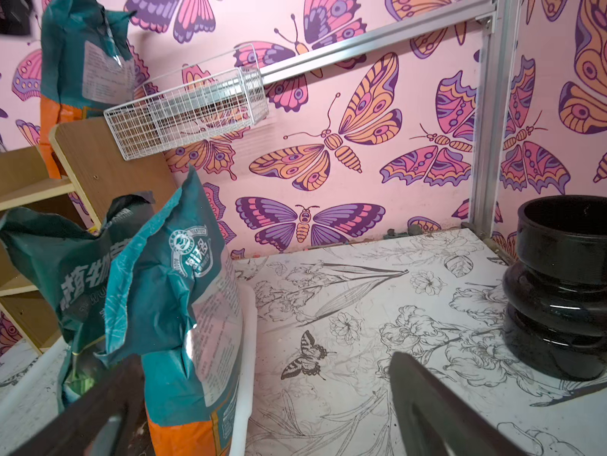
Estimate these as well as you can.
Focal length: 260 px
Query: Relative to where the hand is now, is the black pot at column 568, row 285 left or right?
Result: right
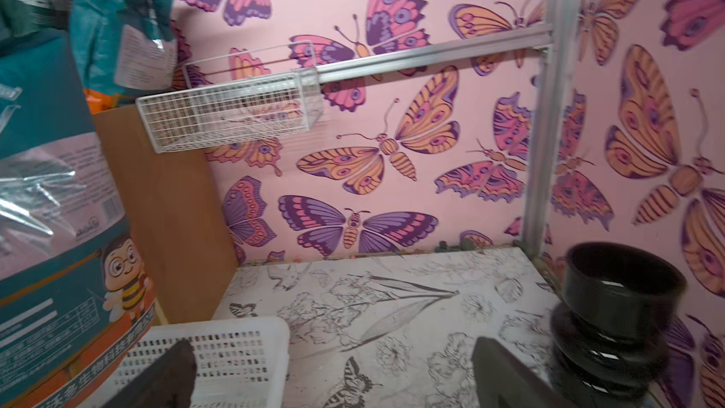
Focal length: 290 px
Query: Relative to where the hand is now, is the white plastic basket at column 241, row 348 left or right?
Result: left
